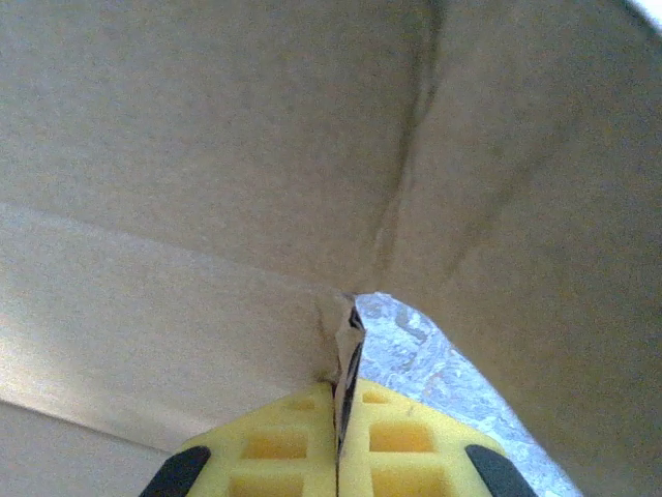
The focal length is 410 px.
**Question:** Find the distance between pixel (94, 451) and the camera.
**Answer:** It's 24.1 centimetres away.

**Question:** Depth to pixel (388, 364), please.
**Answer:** Approximately 27.0 centimetres.

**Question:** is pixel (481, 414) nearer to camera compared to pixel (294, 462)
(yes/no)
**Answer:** no

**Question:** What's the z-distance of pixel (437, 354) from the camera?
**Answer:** I'd estimate 27.3 centimetres.

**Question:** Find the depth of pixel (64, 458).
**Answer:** That's 23.8 centimetres.

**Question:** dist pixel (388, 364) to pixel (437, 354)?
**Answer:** 3.4 centimetres

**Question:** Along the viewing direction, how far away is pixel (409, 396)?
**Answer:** The camera is 26.2 centimetres from pixel (409, 396).

